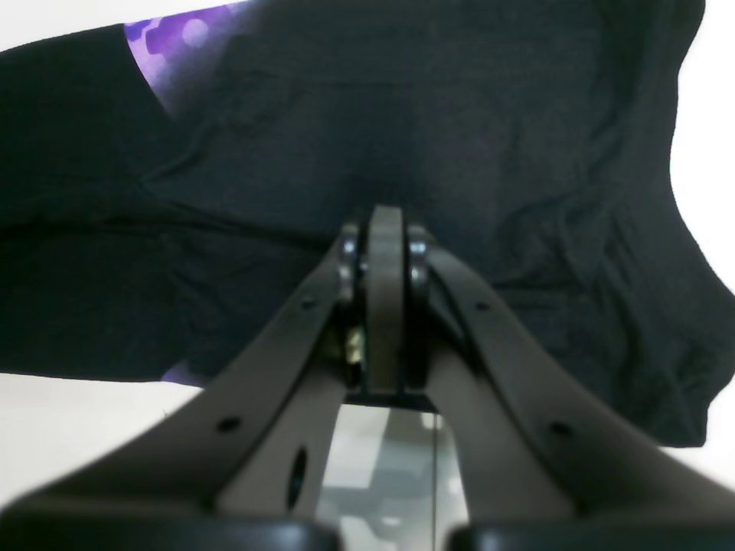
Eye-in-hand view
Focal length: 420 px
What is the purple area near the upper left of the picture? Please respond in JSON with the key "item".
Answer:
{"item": "a purple patterned area with lighter spots on the dark fabric"}
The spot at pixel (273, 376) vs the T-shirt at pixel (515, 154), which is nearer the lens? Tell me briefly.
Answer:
The spot at pixel (273, 376), it seems.
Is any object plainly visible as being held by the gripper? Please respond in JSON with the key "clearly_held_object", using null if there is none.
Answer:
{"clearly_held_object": null}
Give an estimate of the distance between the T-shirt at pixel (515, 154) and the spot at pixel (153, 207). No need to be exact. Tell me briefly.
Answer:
About 167 mm apart.
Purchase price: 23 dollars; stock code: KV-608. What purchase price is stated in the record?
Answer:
23 dollars
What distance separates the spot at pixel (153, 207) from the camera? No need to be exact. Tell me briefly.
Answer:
Maybe 203 mm.
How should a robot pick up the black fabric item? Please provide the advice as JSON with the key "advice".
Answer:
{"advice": "Pinch a fold or a free edge of the fabric gently and lift it slowly, so that it does not slip or snag."}
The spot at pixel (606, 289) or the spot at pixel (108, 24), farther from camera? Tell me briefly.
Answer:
The spot at pixel (108, 24).
